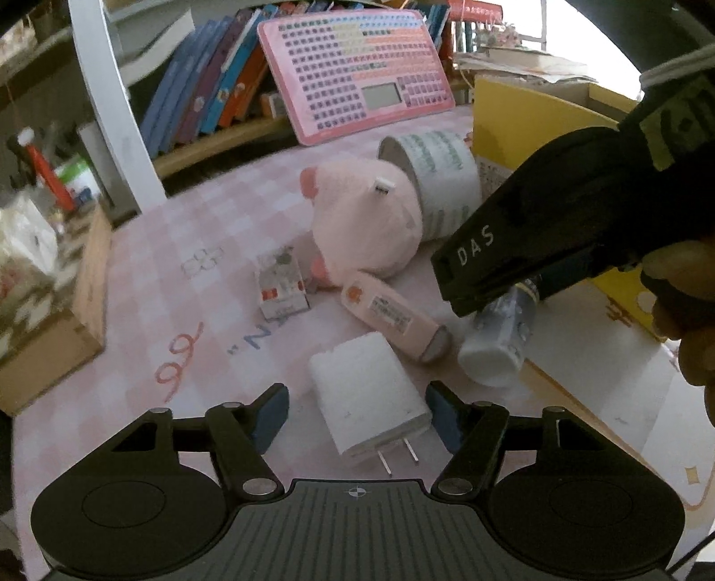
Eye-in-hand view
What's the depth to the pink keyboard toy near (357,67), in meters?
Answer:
around 0.421 meters
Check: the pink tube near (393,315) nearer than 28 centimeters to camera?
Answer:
yes
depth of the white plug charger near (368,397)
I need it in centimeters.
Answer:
around 14.3 centimeters
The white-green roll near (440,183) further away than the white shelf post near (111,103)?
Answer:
no
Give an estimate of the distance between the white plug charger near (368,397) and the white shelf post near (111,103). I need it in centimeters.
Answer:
around 42.7 centimeters
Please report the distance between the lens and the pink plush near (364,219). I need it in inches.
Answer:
around 7.1 inches
